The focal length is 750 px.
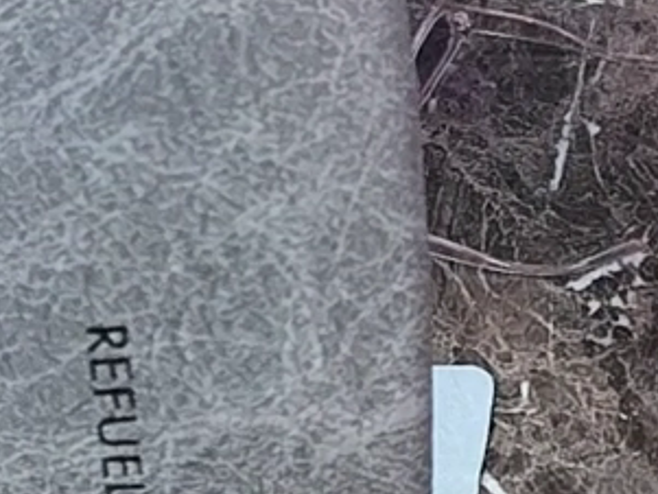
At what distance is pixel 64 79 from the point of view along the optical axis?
0.226 feet

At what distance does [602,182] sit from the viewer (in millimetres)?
353

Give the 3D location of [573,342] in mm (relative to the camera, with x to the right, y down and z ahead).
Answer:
(109, 41, 320)

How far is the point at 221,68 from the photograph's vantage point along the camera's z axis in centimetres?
7.2

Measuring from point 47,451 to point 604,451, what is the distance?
268mm

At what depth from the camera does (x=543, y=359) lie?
1.056 feet

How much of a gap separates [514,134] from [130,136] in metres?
0.345

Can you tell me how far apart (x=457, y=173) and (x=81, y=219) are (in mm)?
339

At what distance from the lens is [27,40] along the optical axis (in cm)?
6.8

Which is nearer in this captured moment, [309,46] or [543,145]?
[309,46]

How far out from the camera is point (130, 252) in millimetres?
71

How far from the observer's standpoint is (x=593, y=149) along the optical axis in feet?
1.193

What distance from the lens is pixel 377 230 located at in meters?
0.075

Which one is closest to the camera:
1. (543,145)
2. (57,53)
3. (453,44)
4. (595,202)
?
(57,53)

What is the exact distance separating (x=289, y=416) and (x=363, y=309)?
13 mm

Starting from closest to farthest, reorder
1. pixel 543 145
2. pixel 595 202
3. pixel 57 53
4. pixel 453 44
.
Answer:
1. pixel 57 53
2. pixel 595 202
3. pixel 543 145
4. pixel 453 44

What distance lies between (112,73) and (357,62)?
25 millimetres

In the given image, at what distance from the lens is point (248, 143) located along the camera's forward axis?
0.073 metres

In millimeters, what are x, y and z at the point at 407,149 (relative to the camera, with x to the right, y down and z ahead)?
(8, -10, 77)

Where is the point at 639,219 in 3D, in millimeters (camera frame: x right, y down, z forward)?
(146, -12, 334)

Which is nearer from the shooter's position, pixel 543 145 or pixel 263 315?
pixel 263 315

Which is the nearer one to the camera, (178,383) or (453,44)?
(178,383)
